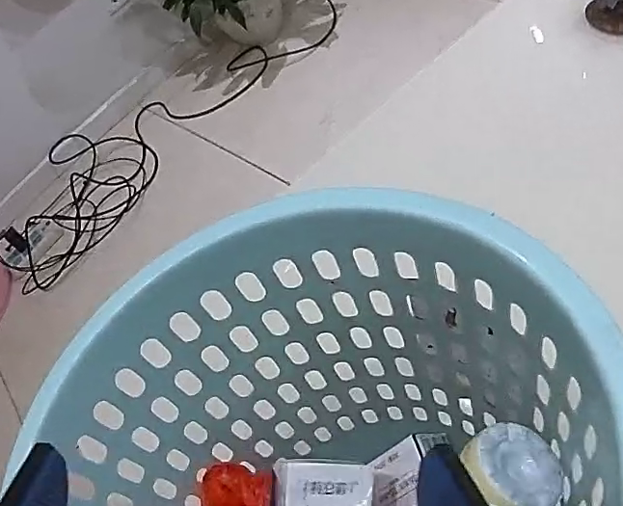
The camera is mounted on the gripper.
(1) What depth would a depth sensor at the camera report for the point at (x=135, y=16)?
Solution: Approximately 1.7 m
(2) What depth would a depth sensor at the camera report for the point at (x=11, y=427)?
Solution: Approximately 1.2 m
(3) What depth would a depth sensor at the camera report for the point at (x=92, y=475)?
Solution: Approximately 0.3 m
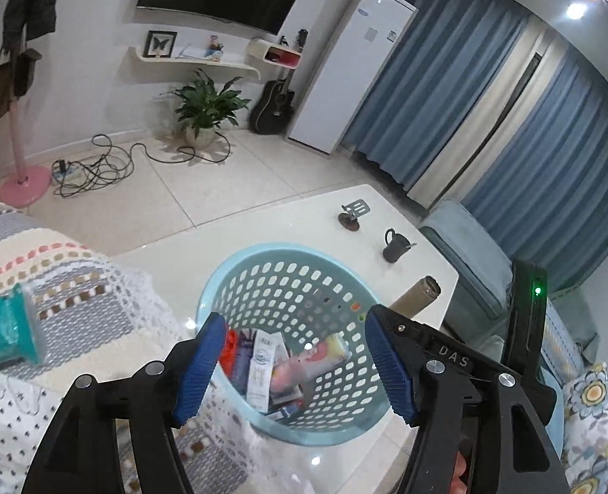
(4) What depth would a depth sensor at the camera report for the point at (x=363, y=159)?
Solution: Approximately 2.6 m
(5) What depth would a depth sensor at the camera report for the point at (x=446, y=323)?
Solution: Approximately 1.4 m
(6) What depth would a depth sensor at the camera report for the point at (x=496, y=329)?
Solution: Approximately 1.2 m
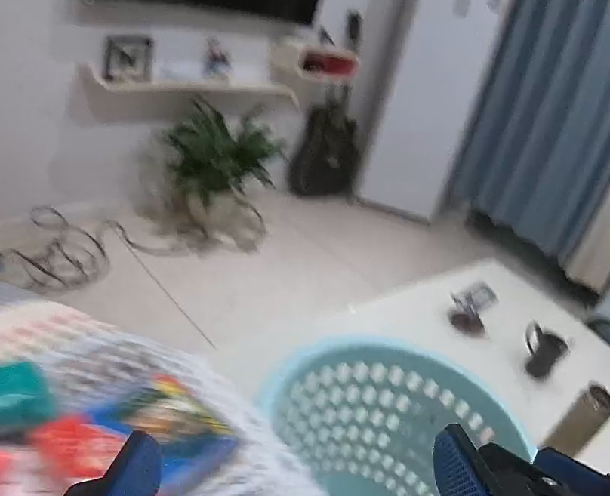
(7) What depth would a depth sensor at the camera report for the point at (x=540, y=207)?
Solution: Approximately 2.4 m
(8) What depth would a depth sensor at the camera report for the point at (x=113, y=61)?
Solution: Approximately 1.5 m
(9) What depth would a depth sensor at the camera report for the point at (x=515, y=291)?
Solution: Approximately 1.3 m
